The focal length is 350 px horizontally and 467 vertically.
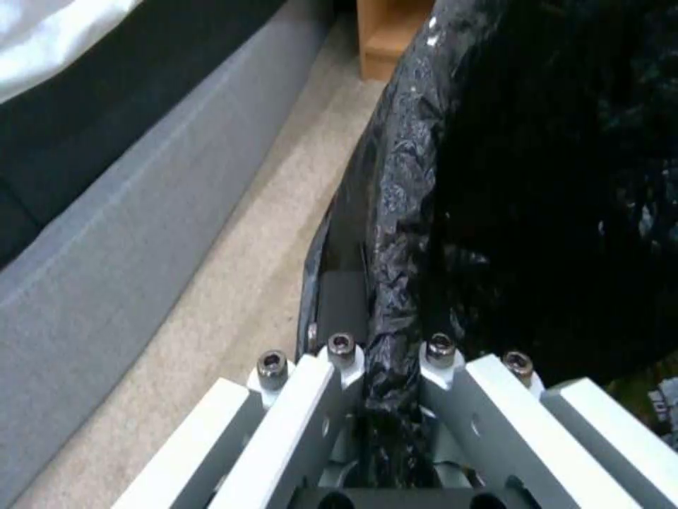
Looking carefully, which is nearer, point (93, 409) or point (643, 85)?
point (643, 85)

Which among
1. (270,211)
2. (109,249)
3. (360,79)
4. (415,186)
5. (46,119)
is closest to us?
(415,186)

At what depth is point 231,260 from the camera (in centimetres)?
60.6

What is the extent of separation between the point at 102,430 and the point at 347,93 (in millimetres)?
710

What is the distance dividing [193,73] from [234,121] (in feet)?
0.336

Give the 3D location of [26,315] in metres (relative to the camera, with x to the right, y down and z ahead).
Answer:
(-0.355, 0.049, 0.385)

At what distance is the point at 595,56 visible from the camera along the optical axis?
15.3 centimetres

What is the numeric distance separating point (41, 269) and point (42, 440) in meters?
0.173

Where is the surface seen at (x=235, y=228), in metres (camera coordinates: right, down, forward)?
(-0.199, -0.042, 0.649)

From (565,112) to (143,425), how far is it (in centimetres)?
53.2

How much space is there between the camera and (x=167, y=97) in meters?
0.512

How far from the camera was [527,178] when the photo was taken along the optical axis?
190mm

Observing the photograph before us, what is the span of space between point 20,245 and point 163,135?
0.200 m

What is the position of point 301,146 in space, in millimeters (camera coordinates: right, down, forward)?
(-87, -184, 761)

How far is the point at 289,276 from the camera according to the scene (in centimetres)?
57.2

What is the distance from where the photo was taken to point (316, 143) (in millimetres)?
764

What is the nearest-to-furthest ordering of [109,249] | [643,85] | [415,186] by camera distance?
[415,186] < [643,85] < [109,249]

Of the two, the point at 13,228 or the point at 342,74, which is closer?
the point at 13,228

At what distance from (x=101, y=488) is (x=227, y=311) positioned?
0.751 feet

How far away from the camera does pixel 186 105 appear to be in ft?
1.770

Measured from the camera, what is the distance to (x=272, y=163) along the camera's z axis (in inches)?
29.16

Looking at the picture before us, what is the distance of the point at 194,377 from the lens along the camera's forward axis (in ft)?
1.620

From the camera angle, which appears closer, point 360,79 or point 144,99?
point 144,99
